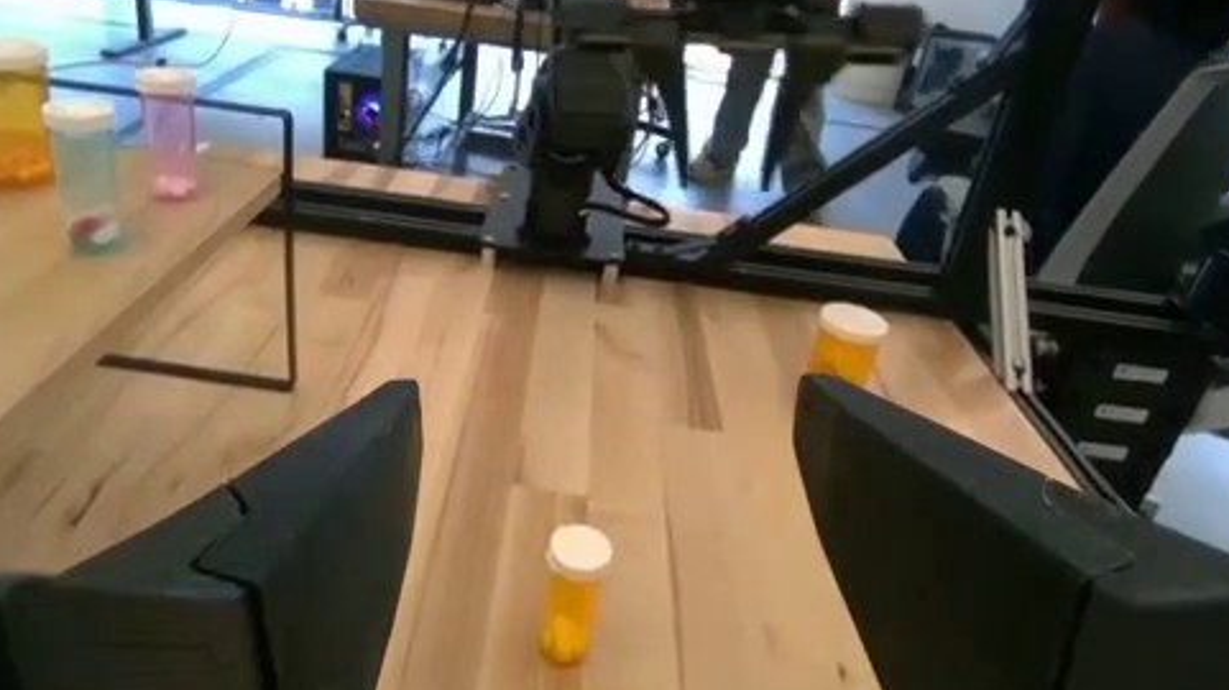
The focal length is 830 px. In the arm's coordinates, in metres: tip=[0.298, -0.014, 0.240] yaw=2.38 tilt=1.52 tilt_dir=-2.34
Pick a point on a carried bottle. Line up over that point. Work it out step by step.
Carried bottle: pixel (77, 118)
Where the gripper would land: below the image
Error right in the image ≈ -0.190 m
Error up in the image ≈ 0.235 m
Image right, in the arm's axes = (cos(yaw), sin(yaw)) = (cos(2.38), sin(2.38)) = (-0.724, 0.690)
Image up, in the arm's axes = (-sin(yaw), cos(yaw)) = (-0.690, -0.724)
Move = error right * image right + error up * image up = -0.190 * (-0.724, 0.690) + 0.235 * (-0.690, -0.724) = (-0.025, -0.301) m
Goal = tip + move = (0.298, -0.014) + (-0.025, -0.301) = (0.273, -0.315) m
Distance to move = sqrt((-0.025)^2 + (-0.301)^2) = 0.302 m
Lined up already (within 0.02 m)? 0.302 >= 0.02, so no
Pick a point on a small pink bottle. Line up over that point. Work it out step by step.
Small pink bottle: pixel (162, 83)
Where the gripper would land: below the image
Error right in the image ≈ -0.184 m
Error up in the image ≈ 0.303 m
Image right, in the arm's axes = (cos(yaw), sin(yaw)) = (cos(2.38), sin(2.38)) = (-0.724, 0.690)
Image up, in the arm's axes = (-sin(yaw), cos(yaw)) = (-0.690, -0.724)
Move = error right * image right + error up * image up = -0.184 * (-0.724, 0.690) + 0.303 * (-0.690, -0.724) = (-0.076, -0.346) m
Goal = tip + move = (0.298, -0.014) + (-0.076, -0.346) = (0.222, -0.360) m
Distance to move = sqrt((-0.076)^2 + (-0.346)^2) = 0.354 m
Lined up already (within 0.02 m)? 0.354 >= 0.02, so no
